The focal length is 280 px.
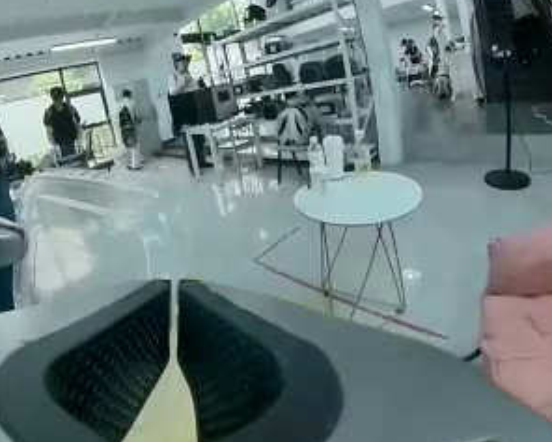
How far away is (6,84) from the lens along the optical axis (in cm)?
278.0

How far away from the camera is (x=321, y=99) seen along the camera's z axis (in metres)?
3.126

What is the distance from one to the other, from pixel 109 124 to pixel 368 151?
4.288m

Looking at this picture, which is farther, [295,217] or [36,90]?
[36,90]

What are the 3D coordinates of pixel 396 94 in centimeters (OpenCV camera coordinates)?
(137.9, -128.1, 295.3)

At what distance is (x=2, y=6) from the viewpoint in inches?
64.07

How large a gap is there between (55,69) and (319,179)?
4849 mm

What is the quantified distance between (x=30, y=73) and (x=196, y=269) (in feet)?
14.458

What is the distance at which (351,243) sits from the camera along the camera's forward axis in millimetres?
2050

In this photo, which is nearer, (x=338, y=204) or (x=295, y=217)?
(x=338, y=204)

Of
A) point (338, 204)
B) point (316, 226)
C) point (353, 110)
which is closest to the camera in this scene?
point (338, 204)

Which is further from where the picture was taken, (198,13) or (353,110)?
(198,13)

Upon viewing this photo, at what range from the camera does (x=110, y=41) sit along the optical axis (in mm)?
3391

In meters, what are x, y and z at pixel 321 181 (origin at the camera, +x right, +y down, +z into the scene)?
(0.169, -0.138, 1.069)

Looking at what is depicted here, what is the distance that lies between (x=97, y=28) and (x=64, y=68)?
3.160ft

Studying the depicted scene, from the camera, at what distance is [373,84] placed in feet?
9.597

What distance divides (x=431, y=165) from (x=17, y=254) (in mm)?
3440

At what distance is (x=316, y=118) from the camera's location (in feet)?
9.399

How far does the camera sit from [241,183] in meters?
3.406

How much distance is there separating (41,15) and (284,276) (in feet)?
14.880

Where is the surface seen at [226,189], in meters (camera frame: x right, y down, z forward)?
(-0.563, -0.361, 3.291)

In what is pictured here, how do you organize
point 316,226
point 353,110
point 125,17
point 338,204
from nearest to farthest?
1. point 338,204
2. point 316,226
3. point 353,110
4. point 125,17

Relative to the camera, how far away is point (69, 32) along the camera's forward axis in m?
2.814
